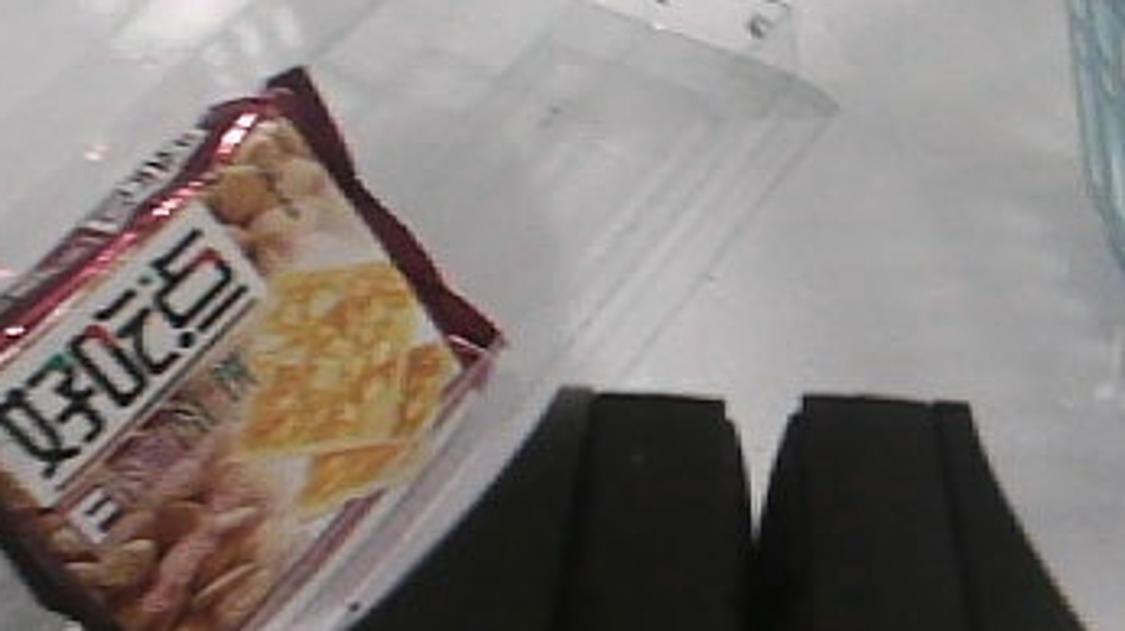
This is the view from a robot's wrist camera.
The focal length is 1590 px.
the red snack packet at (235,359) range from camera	435 mm.
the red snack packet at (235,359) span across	135 mm.
